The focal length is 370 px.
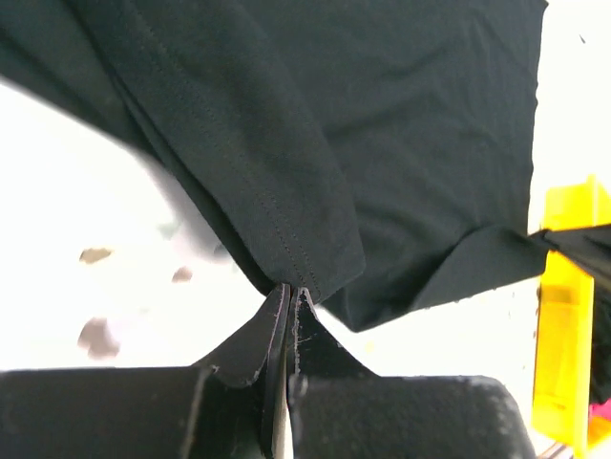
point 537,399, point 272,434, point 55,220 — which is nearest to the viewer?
point 272,434

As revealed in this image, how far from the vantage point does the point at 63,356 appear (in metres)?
0.144

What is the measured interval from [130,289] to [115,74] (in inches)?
3.62

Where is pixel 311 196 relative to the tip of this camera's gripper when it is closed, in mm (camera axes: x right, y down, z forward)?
(8, -44, 51)

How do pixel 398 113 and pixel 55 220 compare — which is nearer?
pixel 55 220

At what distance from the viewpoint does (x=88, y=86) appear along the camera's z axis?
0.149 m

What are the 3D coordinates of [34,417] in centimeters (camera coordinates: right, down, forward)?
(-2.3, 1.5, 3.1)

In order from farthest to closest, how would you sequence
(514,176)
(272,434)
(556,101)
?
1. (556,101)
2. (514,176)
3. (272,434)

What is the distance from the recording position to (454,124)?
0.352 m

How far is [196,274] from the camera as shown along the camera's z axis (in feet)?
0.594

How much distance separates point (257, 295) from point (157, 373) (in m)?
0.174

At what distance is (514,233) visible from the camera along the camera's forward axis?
16.17 inches

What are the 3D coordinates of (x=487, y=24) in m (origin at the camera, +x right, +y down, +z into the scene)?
(0.193, -0.229, 0.405)

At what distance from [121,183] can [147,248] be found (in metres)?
0.030

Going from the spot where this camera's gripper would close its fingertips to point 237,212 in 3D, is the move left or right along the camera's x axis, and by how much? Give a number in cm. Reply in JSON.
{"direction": "left", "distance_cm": 2.7}

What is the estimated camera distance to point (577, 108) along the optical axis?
2.182 ft

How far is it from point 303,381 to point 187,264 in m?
0.156

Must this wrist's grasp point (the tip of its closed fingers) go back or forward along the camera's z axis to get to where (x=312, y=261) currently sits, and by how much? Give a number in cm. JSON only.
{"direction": "forward", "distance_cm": 4.5}

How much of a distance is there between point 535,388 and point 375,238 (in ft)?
1.343

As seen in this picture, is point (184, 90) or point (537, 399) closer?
point (184, 90)

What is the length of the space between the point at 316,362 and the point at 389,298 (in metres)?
0.216

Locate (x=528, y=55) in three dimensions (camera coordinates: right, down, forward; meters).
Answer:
(0.290, -0.236, 0.491)

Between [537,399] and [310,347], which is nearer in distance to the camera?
[310,347]

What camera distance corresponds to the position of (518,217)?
0.466 metres

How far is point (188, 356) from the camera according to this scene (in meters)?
0.178

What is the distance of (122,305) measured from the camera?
0.158 meters

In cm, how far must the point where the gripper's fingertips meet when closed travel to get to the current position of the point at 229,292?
5.7
